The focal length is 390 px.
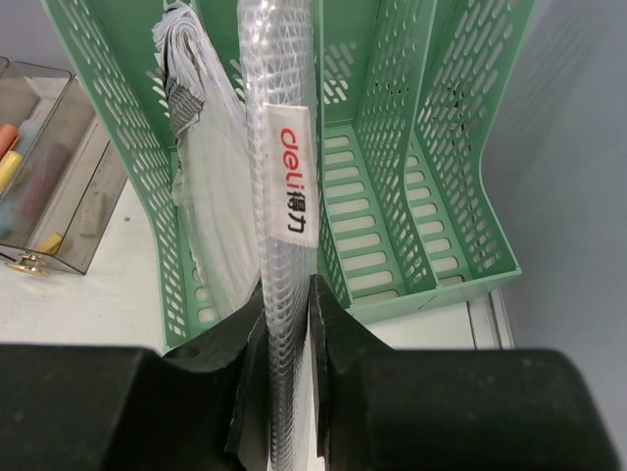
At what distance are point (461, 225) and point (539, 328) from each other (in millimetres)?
135

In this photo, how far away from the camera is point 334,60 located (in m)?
0.40

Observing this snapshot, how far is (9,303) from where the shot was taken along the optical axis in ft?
1.33

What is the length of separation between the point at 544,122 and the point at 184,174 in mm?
367

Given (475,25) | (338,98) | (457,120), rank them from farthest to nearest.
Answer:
(338,98) > (457,120) > (475,25)

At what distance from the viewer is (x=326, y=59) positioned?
1.318 feet

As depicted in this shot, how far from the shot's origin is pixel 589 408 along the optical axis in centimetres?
3.1

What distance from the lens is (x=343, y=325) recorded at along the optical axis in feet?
0.31

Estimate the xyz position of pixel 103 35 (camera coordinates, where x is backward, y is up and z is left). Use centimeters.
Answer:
(-29.8, 16.1, 16.5)

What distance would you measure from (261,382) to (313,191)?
0.150 ft

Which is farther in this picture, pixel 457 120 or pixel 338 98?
pixel 338 98

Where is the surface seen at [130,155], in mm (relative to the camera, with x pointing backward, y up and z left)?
(-312, 70, 150)

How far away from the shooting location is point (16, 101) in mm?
461

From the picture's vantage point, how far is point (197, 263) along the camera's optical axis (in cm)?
41.4

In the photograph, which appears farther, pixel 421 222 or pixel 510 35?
pixel 421 222

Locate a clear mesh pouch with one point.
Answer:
(279, 246)

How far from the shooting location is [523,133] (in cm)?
42.6

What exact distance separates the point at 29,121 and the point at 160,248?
287 mm
